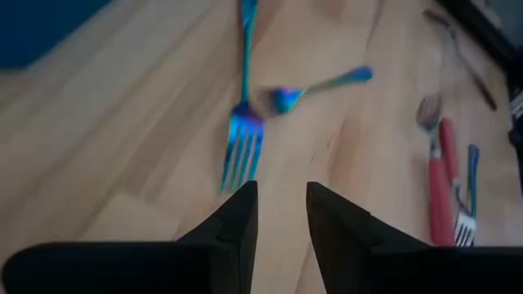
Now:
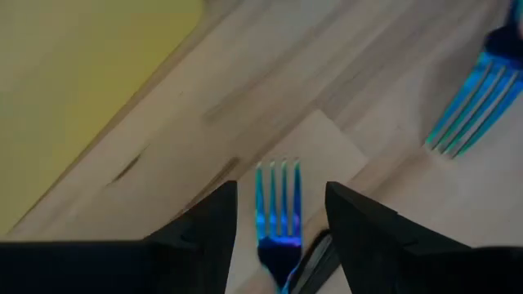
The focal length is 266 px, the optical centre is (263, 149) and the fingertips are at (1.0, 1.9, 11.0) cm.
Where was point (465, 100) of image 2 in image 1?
[233, 151]
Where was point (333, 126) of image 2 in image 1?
[138, 201]
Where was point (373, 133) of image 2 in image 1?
[178, 195]
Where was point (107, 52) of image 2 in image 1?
out of view
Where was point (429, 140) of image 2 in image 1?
[224, 187]
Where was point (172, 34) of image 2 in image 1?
out of view
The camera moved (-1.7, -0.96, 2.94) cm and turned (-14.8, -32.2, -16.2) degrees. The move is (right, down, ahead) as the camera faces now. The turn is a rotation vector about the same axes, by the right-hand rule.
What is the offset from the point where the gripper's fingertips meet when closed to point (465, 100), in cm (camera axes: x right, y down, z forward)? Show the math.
Same point in image 1: (233, 151)
Lens distortion: small
Without the rotation = (233, 151) rotated by (14.8, 32.2, 16.2) degrees = (404, 90)
Parallax in x = 404 − 465 = -61 px
Pixels from centre = 404 − 263 = 141 px
Depth = (focal length × move right − pixels from centre × move ahead) ÷ parallax = (266 × (-1.7) − 141 × 2.94) ÷ (-61) = (-452.2 − 414.54) ÷ (-61) = -866.74 ÷ (-61) = 14.2 cm
Right of the camera ≈ 11.0 cm
Down from the camera ≈ -2.7 cm
Offset = (right, down, depth) − fingertips = (11.0, -2.7, 14.2) − (1.0, 1.9, 11.0) = (10.0, -4.6, 3.2) cm
If I closed now, would that point be between the fingertips? no
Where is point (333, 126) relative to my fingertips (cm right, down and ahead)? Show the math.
Same point in image 1: (138, 201)
Lens distortion: small
Without the rotation = (138, 201) rotated by (14.8, 32.2, 16.2) degrees = (296, 116)
Parallax in x = 296 − 333 = -37 px
Pixels from centre = 296 − 263 = 33 px
Depth = (focal length × move right − pixels from centre × move ahead) ÷ parallax = (266 × (-1.7) − 33 × 2.94) ÷ (-37) = (-452.2 − 97.02) ÷ (-37) = -549.22 ÷ (-37) = 14.8 cm
Right of the camera = (x − centre x) × depth ÷ focal length = (333 − 263) × 14.8 ÷ 266 = 3.9 cm
Down from the camera = (y − centre y) × depth ÷ focal length = (126 − 149) × 14.8 ÷ 266 = -1.3 cm
Offset = (right, down, depth) − fingertips = (3.9, -1.3, 14.8) − (1.0, 1.9, 11.0) = (2.9, -3.2, 3.8) cm
If I closed now, would that point be between the fingertips? no
